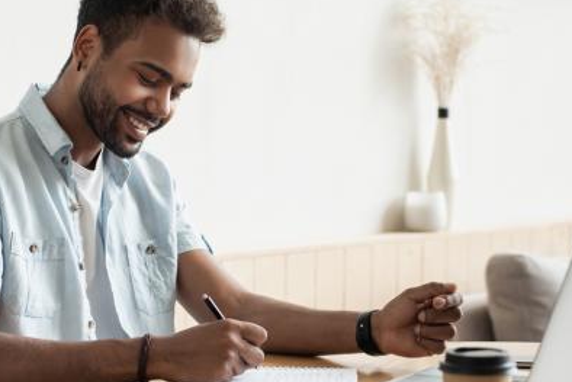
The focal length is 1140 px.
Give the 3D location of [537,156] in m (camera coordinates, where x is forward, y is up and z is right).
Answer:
(3.87, 0.12, 0.86)

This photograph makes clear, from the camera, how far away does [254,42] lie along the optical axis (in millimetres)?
2850

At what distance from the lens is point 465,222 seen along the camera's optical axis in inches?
139

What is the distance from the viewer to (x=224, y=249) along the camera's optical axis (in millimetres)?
2769

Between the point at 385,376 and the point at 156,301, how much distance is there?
497mm

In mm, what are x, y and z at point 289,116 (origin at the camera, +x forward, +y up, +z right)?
(2947, 192, 9)

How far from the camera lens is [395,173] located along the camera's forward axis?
3.28m

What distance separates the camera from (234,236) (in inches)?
110

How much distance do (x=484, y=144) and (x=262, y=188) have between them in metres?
1.01

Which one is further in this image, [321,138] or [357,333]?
[321,138]

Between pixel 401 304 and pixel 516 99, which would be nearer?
pixel 401 304

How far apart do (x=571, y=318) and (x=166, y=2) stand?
858 mm

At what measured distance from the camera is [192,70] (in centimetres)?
189

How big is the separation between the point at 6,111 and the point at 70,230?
0.65m

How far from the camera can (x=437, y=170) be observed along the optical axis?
10.9 feet

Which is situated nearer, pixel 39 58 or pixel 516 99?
pixel 39 58

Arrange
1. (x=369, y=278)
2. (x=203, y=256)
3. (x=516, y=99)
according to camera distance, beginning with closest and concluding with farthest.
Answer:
(x=203, y=256), (x=369, y=278), (x=516, y=99)

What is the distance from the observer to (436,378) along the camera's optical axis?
157 centimetres

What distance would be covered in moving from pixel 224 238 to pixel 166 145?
295 mm

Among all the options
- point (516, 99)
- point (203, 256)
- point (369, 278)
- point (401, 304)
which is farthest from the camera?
point (516, 99)

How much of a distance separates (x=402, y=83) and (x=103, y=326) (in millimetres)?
1653

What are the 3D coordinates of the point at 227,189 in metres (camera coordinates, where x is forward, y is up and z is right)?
(2.79, 0.00, -0.14)

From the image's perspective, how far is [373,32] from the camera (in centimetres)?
319
